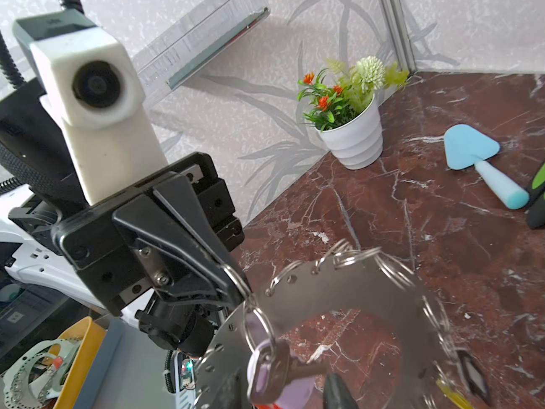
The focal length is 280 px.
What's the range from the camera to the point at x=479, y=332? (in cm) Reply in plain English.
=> 30.7 cm from the camera.
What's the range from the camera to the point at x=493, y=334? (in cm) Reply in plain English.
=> 30.0 cm from the camera.
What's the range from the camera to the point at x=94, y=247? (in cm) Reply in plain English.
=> 15.3 cm from the camera.
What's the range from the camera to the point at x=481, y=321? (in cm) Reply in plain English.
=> 31.4 cm from the camera.
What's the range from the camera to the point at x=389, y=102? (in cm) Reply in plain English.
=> 73.3 cm from the camera.
